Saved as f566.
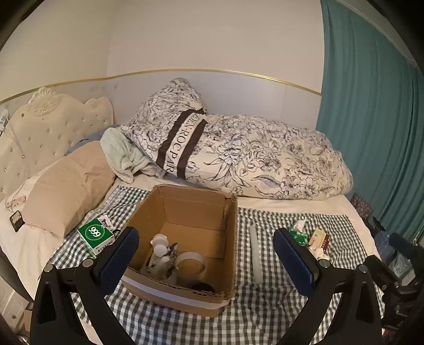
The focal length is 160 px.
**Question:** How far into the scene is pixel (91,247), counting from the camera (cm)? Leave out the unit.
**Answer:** 31.1

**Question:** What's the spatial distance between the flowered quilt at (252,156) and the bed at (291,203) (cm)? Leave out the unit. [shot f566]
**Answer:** 27.6

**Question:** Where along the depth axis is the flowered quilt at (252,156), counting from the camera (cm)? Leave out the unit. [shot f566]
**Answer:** 65.8

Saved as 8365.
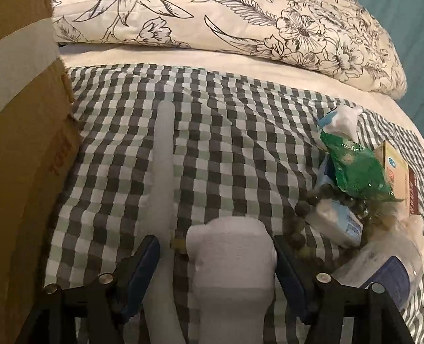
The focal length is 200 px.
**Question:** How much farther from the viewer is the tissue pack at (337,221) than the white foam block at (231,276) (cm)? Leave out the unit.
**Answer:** 5.1

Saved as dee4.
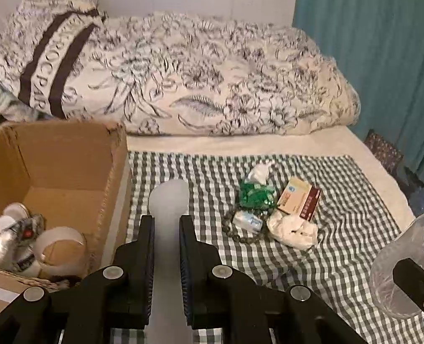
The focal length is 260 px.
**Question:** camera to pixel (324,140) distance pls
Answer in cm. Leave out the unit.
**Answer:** 74.0

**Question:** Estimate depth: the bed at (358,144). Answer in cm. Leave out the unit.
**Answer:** 75.5

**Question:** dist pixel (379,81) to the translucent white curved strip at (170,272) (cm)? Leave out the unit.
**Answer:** 196.9

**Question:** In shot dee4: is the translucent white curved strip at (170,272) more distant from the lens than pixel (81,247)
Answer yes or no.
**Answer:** no

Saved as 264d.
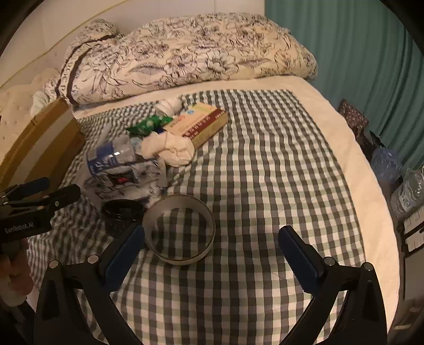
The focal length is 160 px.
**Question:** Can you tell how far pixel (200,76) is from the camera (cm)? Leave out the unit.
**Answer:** 44.6

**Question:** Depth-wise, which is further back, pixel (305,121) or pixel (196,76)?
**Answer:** pixel (196,76)

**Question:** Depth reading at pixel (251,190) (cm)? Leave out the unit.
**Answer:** 22.4

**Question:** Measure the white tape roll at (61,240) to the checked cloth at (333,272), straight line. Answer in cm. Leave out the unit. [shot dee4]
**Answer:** 45.3

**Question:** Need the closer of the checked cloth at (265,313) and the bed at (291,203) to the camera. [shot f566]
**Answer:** checked cloth

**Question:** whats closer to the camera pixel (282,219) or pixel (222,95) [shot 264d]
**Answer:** pixel (282,219)

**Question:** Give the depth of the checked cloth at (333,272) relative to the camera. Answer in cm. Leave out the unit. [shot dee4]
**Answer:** 38.7

